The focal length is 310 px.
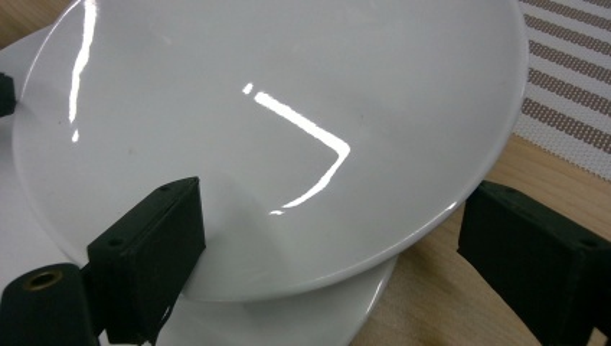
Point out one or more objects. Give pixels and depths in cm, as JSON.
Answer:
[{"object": "top plate", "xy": [288, 65], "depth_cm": 13.5}]

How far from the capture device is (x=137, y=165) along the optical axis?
0.371 feet

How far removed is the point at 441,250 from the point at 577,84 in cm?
12.2

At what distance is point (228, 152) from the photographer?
11.7 centimetres

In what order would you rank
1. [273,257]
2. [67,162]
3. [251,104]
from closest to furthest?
[273,257], [67,162], [251,104]

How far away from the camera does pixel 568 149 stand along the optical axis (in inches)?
5.48

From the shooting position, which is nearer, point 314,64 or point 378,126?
point 378,126

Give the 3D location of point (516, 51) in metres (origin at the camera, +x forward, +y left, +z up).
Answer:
(0.091, -0.062, 0.036)

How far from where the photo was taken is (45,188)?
3.88 inches

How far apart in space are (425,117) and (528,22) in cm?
15.0

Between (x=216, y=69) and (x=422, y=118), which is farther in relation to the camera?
(x=216, y=69)

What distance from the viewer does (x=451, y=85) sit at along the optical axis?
9.7cm

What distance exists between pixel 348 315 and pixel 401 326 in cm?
2.3

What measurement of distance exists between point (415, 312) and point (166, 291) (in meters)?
0.08

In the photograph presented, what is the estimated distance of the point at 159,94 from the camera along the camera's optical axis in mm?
137

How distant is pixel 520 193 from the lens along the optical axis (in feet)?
0.26

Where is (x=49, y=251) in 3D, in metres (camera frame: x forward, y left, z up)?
(0.096, 0.079, -0.025)

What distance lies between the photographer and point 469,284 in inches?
4.41
